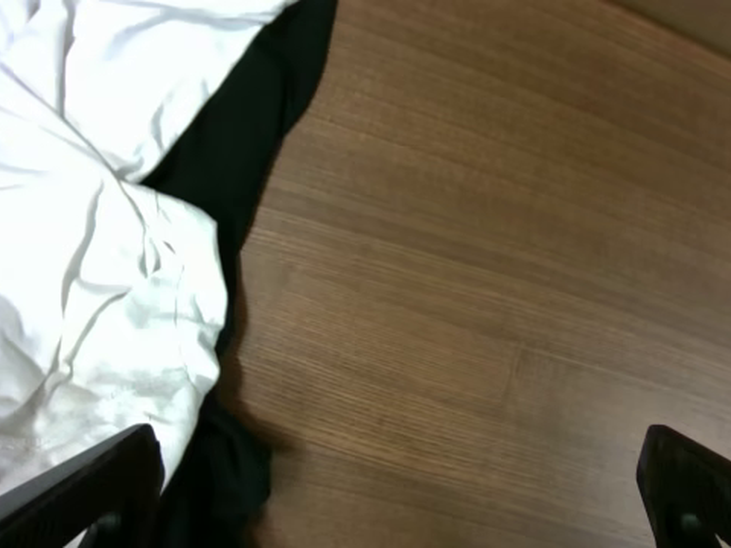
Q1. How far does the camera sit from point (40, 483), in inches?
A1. 2.9

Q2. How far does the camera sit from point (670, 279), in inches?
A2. 13.8

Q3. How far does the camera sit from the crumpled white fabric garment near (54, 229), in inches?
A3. 10.8

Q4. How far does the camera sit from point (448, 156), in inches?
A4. 13.5

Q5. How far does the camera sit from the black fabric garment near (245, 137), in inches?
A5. 12.6

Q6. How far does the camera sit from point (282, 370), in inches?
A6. 12.3

